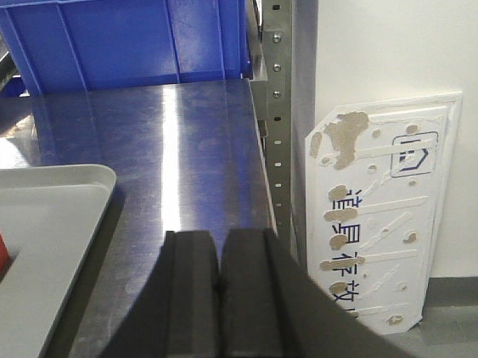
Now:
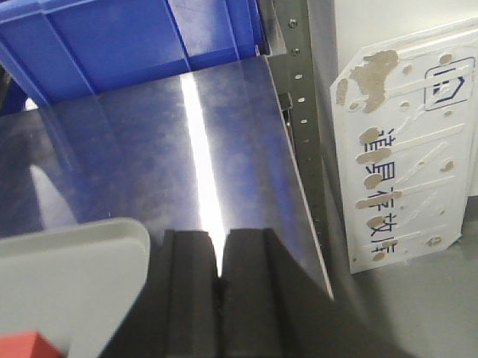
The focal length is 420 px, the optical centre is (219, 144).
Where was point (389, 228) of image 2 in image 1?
[351, 298]
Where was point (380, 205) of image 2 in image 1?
[344, 270]
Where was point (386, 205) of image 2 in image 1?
[350, 271]
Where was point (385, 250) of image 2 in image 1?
hidden
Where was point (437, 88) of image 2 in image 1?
[403, 156]
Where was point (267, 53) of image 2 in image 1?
[251, 77]
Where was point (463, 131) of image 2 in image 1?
[426, 204]
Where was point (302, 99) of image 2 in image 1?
[278, 142]
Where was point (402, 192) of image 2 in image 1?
[366, 259]
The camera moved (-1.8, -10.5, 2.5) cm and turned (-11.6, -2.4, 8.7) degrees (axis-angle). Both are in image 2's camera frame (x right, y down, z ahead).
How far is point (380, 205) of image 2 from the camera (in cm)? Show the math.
In image 1: (344, 270)
Lens distortion: small
Corrected for the turn = (344, 270) rotated by (11.6, 2.4, -8.7) degrees = (370, 162)
Shift in y = 162 - 205 = -43 px
Pixels from centre = 162 - 144 = 18 px
Depth = (focal length × move down - pixels from centre × move ahead) / shift = (420 × (-10.5) - 18 × 2.5) / (-43) = (-4410 - 45) / (-43) = -4455 / (-43) = 103.6 cm
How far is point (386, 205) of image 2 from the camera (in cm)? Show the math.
In image 1: (350, 271)
Lens distortion: small
Corrected for the turn = (350, 271) rotated by (11.6, 2.4, -8.7) degrees = (376, 162)
Shift in y = 162 - 205 = -43 px
Pixels from centre = 162 - 144 = 18 px
Depth = (focal length × move down - pixels from centre × move ahead) / shift = (420 × (-10.5) - 18 × 2.5) / (-43) = (-4410 - 45) / (-43) = -4455 / (-43) = 103.6 cm
